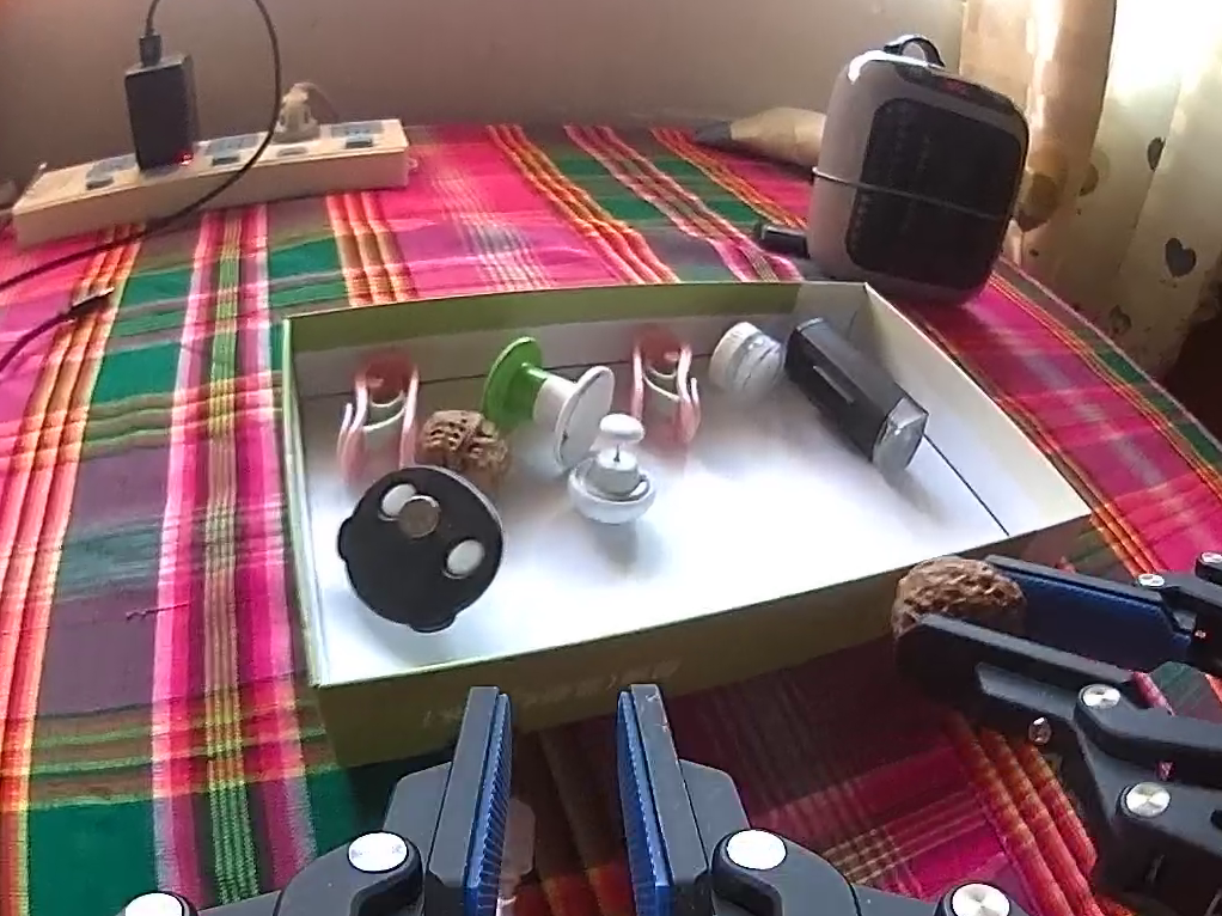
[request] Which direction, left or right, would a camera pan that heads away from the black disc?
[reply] right
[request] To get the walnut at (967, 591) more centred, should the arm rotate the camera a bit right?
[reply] yes
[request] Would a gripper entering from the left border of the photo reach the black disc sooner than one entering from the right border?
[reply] yes
